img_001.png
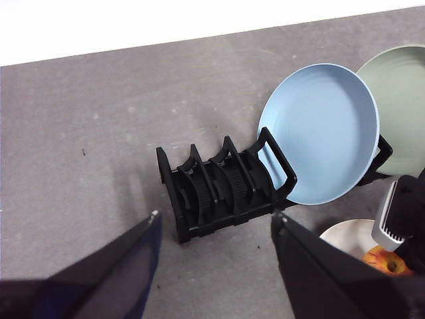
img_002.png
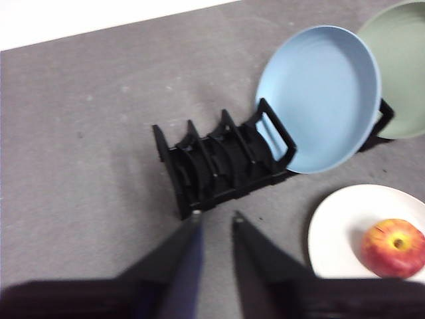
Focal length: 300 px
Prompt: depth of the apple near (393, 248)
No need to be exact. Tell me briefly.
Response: Roughly 35 cm.

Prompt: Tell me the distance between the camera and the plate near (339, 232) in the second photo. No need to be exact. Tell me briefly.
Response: It's roughly 43 cm from the lens.

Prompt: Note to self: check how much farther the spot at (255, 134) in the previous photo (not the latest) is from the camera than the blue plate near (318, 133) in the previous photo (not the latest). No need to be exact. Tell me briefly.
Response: 12 cm, approximately.

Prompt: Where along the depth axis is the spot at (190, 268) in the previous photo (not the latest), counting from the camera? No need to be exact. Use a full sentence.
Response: The camera is 42 cm from the spot at (190, 268) in the previous photo (not the latest).

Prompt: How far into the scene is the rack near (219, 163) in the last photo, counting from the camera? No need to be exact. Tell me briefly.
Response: Approximately 47 cm.

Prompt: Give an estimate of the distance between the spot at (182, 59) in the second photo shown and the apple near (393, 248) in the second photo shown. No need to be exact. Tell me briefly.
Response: 51 cm or so.

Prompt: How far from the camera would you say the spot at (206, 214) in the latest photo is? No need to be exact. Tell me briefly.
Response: Looks like 44 cm.

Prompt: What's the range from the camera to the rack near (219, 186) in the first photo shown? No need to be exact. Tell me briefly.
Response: Depth: 48 cm.

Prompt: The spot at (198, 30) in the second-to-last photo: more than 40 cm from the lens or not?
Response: Yep

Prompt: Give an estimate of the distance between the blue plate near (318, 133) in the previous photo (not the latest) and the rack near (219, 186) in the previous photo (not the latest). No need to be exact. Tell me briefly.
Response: Estimated: 17 cm.

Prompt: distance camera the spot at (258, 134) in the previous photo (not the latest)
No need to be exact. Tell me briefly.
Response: Approximately 51 cm.

